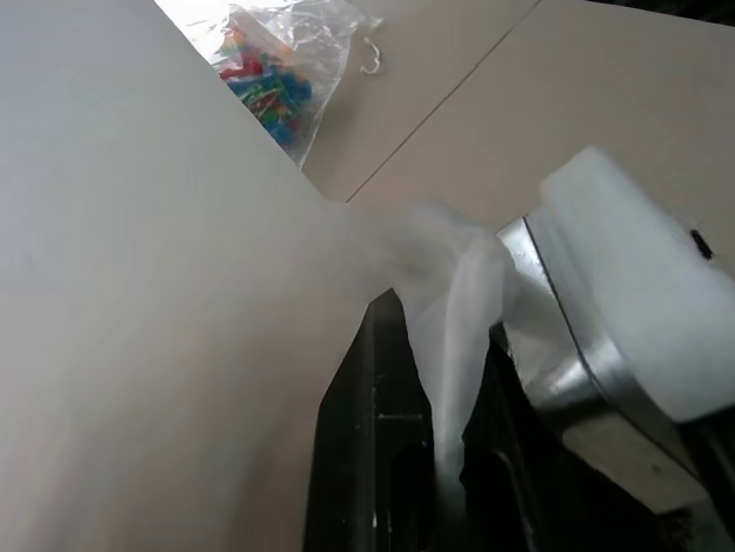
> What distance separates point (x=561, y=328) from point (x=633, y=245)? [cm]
1.6 centimetres.
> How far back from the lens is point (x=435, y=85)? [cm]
36.4 centimetres.
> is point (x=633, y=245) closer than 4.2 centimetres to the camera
No.
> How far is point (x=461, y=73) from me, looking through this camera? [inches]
14.5 inches.
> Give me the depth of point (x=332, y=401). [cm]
6.3 centimetres.
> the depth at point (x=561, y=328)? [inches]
2.7 inches.
